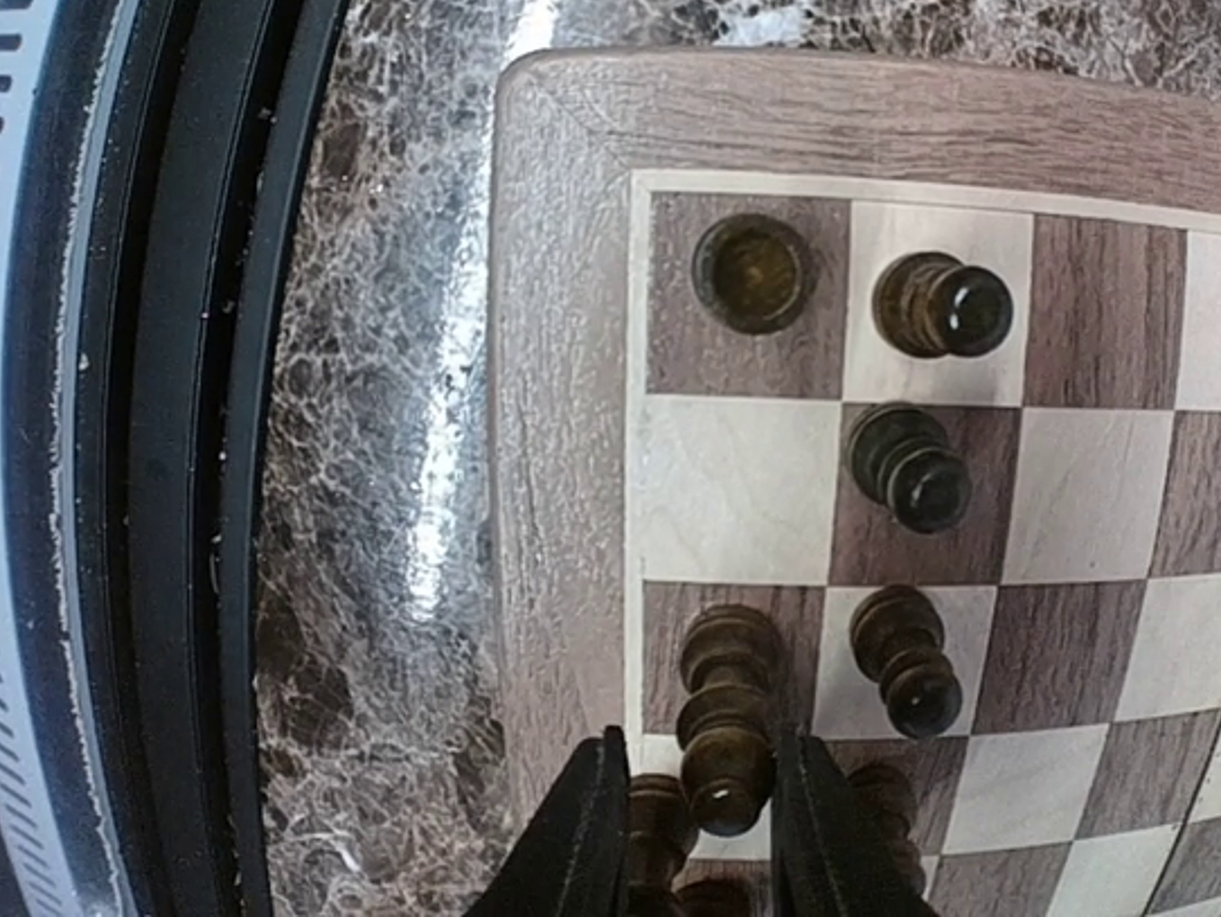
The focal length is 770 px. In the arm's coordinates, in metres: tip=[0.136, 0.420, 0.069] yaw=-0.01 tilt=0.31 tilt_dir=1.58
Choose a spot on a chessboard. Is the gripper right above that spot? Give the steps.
Chessboard: pixel (1181, 589)
Going straight down, the gripper lands at: (700, 769)
Offset right in the image ≈ 0.089 m
Offset up in the image ≈ 0.009 m
Image right, in the arm's axes = (cos(yaw), sin(yaw)) = (cos(-0.01), sin(-0.01)) = (1.000, -0.010)
Image up, in the arm's axes = (-sin(yaw), cos(yaw)) = (0.010, 1.000)
Move = offset right · image right + offset up · image up = 0.089 · (1.000, -0.010) + 0.009 · (0.010, 1.000) = (0.089, 0.008) m
New position = tip + move = (0.136, 0.420) + (0.089, 0.008) = (0.225, 0.428) m
Distance to move = √(0.089² + 0.008²) = 0.089 m
Lined up (within 0.02 m)? 0.089 ≥ 0.02, so no
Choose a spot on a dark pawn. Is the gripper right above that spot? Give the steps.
Dark pawn: pixel (895, 629)
Going straight down, the gripper lands at: (700, 769)
Offset right in the image ≈ 0.030 m
Offset up in the image ≈ 0.010 m
Image right, in the arm's axes = (cos(yaw), sin(yaw)) = (cos(-0.01), sin(-0.01)) = (1.000, -0.010)
Image up, in the arm's axes = (-sin(yaw), cos(yaw)) = (0.010, 1.000)
Move = offset right · image right + offset up · image up = 0.030 · (1.000, -0.010) + 0.010 · (0.010, 1.000) = (0.030, 0.010) m
New position = tip + move = (0.136, 0.420) + (0.030, 0.010) = (0.166, 0.430) m
Distance to move = √(0.030² + 0.010²) = 0.032 m
Lined up (within 0.02 m)? 0.032 ≥ 0.02, so no
